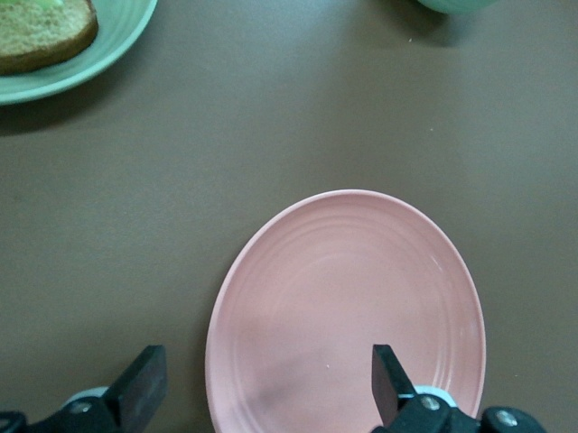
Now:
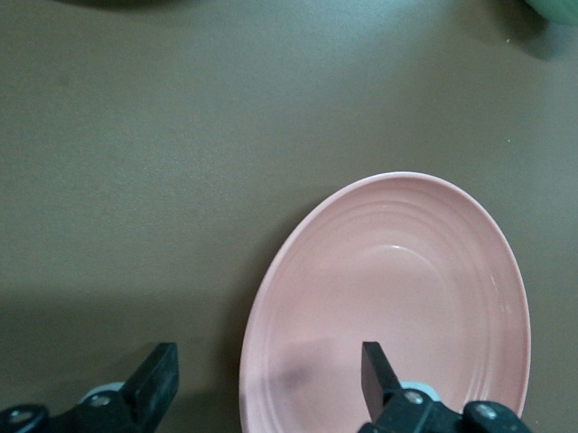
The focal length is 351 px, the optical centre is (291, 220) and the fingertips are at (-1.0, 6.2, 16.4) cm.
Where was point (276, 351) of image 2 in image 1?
[247, 372]
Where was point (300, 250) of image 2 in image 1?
[244, 282]
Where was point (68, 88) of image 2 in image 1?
[22, 203]
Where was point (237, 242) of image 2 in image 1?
[193, 287]
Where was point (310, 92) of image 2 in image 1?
[239, 139]
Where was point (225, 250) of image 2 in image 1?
[183, 297]
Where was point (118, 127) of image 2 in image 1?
[70, 221]
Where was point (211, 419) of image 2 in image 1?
out of view
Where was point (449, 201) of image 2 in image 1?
[381, 206]
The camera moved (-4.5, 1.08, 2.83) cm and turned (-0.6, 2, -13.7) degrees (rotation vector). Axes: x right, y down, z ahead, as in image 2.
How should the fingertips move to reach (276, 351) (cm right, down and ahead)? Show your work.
Same point in image 1: (247, 372)
Lens distortion: small
Without the rotation = (247, 372) rotated by (0.6, -2, 13.7) degrees = (200, 352)
Parallax in x = 200 - 276 = -76 px
Pixels from centre = 200 - 291 = -91 px
Depth = (focal length * move right - pixels from centre * move ahead) / parallax = (351 * (-4.5) - (-91) * 2.83) / (-76) = (-1579.5 - (-257.53)) / (-76) = -1321.97 / (-76) = 17.4 cm
Right of the camera = (x - centre x) * depth / focal length = (276 - 291) * 17.4 / 351 = -0.7 cm
Down from the camera = (y - centre y) * depth / focal length = (351 - 220) * 17.4 / 351 = 6.5 cm
Offset = (right, down, depth) - fingertips = (-0.7, 6.5, 17.4) - (-1.0, 6.2, 16.4) = (0.3, 0.3, 1.0) cm
Between the fingers? maybe
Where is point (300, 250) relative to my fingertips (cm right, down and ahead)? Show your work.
Same point in image 1: (244, 282)
Lens distortion: small
Without the rotation = (244, 282) rotated by (0.6, -2, 13.7) degrees = (219, 264)
Parallax in x = 219 - 300 = -81 px
Pixels from centre = 219 - 291 = -72 px
Depth = (focal length * move right - pixels from centre * move ahead) / parallax = (351 * (-4.5) - (-72) * 2.83) / (-81) = (-1579.5 - (-203.76)) / (-81) = -1375.74 / (-81) = 17.0 cm
Right of the camera = (x - centre x) * depth / focal length = (300 - 291) * 17.0 / 351 = 0.4 cm
Down from the camera = (y - centre y) * depth / focal length = (250 - 220) * 17.0 / 351 = 1.5 cm
Offset = (right, down, depth) - fingertips = (0.4, 1.5, 17.0) - (-1.0, 6.2, 16.4) = (1.4, -4.7, 0.6) cm
Between the fingers? no
